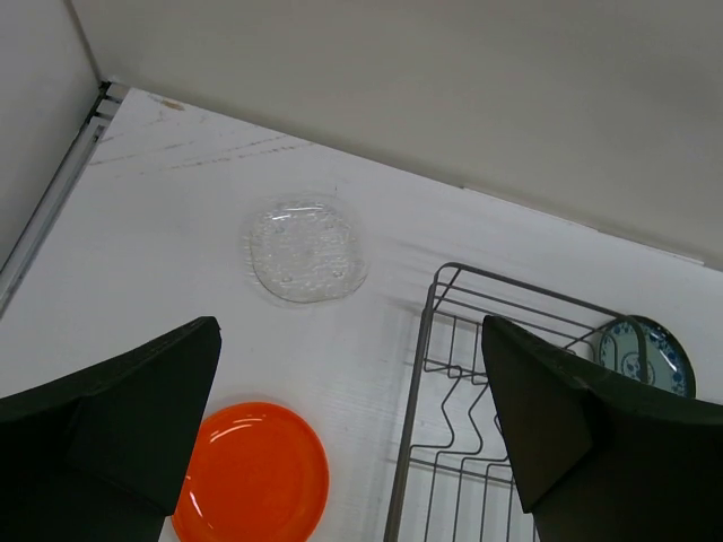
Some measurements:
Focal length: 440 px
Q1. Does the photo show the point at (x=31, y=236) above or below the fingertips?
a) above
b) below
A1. a

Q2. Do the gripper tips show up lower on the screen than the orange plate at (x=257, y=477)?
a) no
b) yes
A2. a

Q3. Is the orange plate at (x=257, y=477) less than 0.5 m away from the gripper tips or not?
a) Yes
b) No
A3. a

